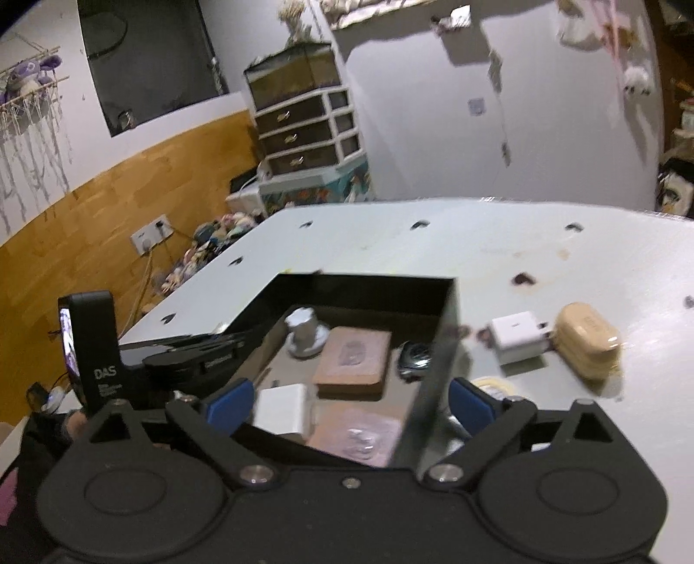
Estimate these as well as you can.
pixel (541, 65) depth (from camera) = 68.0 centimeters
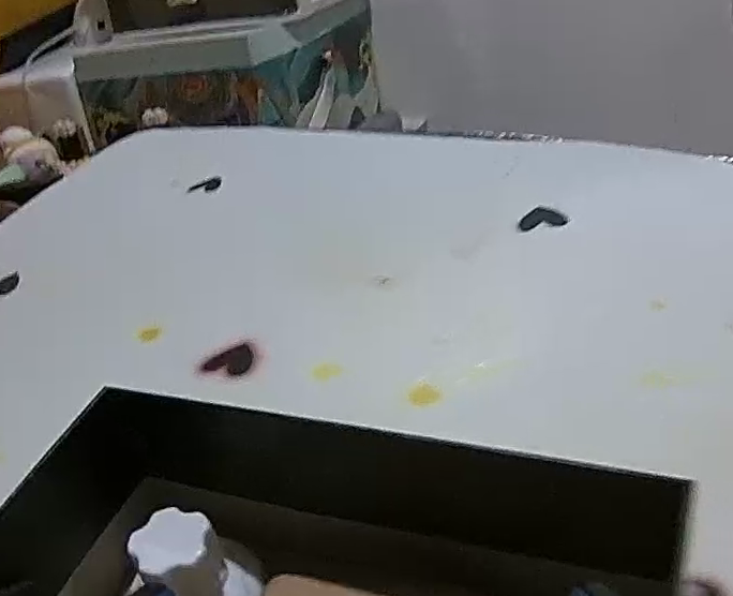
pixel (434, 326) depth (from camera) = 38.8 centimeters
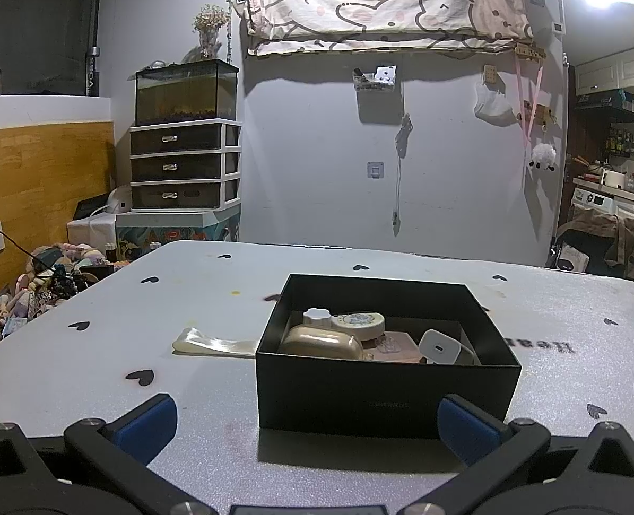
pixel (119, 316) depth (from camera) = 46.5 centimeters
